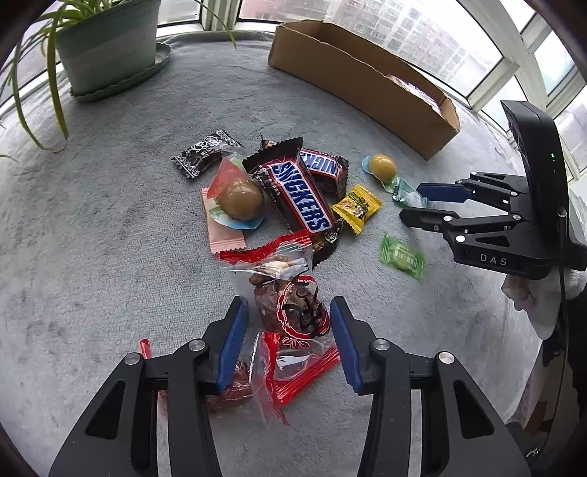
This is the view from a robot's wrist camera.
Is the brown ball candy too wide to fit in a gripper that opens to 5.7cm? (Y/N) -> N
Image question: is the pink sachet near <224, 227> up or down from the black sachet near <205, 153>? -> down
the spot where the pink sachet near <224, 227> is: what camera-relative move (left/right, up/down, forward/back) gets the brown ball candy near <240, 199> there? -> left: 1.1cm, down: 1.6cm, forward: 0.7cm
